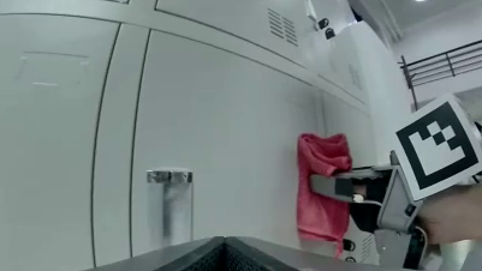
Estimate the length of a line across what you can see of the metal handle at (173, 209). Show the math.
Actual size ≈ 3.8 cm
Edges: (149, 209), (191, 209)
Size in the image = 191 − 149 = 42 px
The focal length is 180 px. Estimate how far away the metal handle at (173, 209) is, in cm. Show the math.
Depth = focal length × actual size ÷ size in the image = 180 × 3.8 ÷ 42 = 16.3 cm
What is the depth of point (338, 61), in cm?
36.6
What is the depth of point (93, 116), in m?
0.133
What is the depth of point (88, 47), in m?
0.134
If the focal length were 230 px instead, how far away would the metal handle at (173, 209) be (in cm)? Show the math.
Depth = focal length × actual size ÷ size in the image = 230 × 3.8 ÷ 42 = 20.8 cm
